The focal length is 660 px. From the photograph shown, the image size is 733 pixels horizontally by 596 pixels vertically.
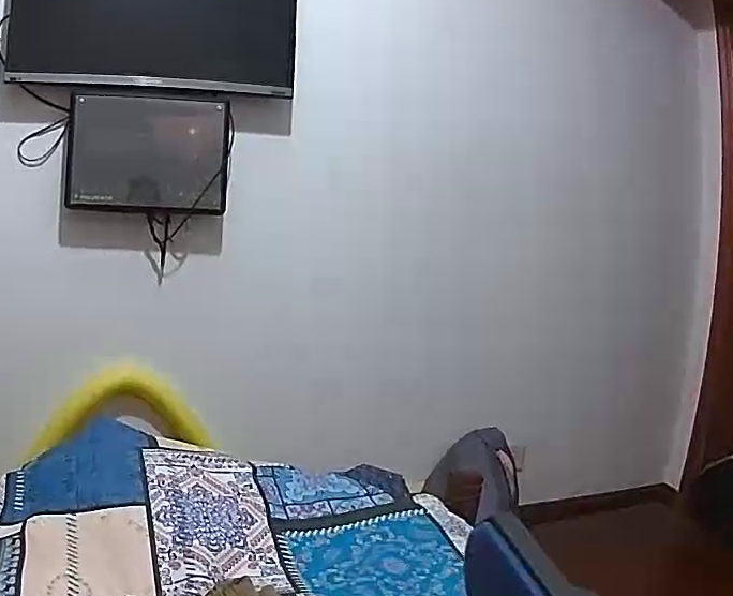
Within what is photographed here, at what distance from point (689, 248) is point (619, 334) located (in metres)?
0.51

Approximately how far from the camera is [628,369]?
2340mm

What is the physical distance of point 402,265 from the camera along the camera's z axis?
190.1cm

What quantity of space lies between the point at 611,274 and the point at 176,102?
1564 mm

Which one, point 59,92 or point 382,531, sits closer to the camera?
point 382,531

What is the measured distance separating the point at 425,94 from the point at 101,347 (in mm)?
1164

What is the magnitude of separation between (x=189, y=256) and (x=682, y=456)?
6.886 ft

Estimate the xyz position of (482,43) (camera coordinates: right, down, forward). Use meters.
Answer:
(0.396, -0.782, 1.938)

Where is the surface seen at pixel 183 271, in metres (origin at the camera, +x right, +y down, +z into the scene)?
(-0.470, -0.070, 1.657)

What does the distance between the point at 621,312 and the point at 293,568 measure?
1.83 metres

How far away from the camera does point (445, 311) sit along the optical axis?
197.5 cm

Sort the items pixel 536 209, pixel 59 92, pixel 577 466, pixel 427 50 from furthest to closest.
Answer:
pixel 577 466, pixel 536 209, pixel 427 50, pixel 59 92

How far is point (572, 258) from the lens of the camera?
7.079 ft

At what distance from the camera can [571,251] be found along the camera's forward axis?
7.058ft

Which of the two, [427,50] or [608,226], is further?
[608,226]

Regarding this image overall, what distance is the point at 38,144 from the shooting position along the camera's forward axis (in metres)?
1.47

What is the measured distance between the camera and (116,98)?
1.47 meters

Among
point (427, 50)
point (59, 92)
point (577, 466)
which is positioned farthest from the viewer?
point (577, 466)

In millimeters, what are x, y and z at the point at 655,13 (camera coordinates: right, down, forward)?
(1198, -1090, 2248)

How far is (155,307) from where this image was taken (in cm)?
163.7

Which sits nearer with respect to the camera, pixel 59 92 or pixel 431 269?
pixel 59 92

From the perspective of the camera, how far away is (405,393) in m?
1.96

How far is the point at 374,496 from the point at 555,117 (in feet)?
5.08
